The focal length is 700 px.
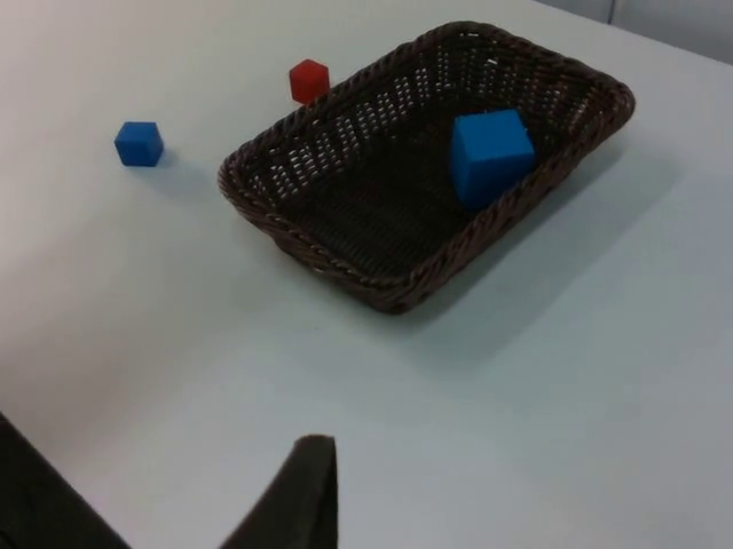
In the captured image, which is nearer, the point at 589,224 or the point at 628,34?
the point at 589,224

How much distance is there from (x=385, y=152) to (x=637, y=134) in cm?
22.1

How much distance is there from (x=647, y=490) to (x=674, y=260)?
19.1 centimetres

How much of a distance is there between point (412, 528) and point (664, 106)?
0.461 meters

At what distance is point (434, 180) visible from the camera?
22.79 inches

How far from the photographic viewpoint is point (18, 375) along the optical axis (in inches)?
18.93

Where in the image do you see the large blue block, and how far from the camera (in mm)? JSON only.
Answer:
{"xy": [491, 154], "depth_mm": 510}

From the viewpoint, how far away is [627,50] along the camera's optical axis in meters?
0.705

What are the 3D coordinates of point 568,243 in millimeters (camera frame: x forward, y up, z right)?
(534, 39, 155)

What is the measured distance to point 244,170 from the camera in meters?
0.520

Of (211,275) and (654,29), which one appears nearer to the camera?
(211,275)

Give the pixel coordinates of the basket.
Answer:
(345, 257)

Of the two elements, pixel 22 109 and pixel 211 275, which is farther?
pixel 22 109

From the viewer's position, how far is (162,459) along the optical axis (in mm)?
433

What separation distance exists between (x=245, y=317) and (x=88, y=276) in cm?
13.5

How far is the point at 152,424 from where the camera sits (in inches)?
17.68

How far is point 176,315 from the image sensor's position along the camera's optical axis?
0.510 metres

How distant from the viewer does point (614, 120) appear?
52.4cm

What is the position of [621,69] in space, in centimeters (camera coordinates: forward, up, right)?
(68.4, 21.9, 24.8)
